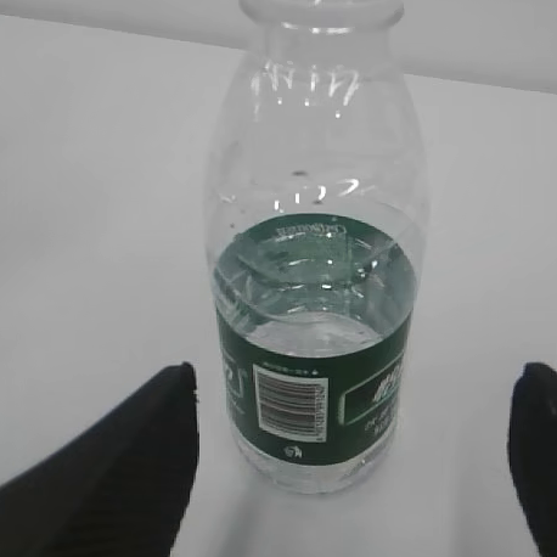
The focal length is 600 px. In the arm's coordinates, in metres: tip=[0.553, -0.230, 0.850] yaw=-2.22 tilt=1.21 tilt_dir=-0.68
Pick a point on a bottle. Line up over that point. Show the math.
Bottle: pixel (315, 195)
Going straight down, the gripper lands at: (325, 552)
Gap right in the image ≈ -0.008 m
Gap up in the image ≈ 0.192 m
Image right, in the arm's axes = (cos(yaw), sin(yaw)) = (cos(-2.22), sin(-2.22)) = (-0.605, -0.797)
Image up, in the arm's axes = (-sin(yaw), cos(yaw)) = (0.797, -0.605)
Move = gap right × image right + gap up × image up = -0.008 × (-0.605, -0.797) + 0.192 × (0.797, -0.605) = (0.158, -0.110) m
Target = tip + move = (0.553, -0.230) + (0.158, -0.110) = (0.711, -0.340) m
Length of the move = √(0.158² + (-0.110)²) = 0.193 m
Lined up already (within 0.02 m)? 0.193 ≥ 0.02, so no
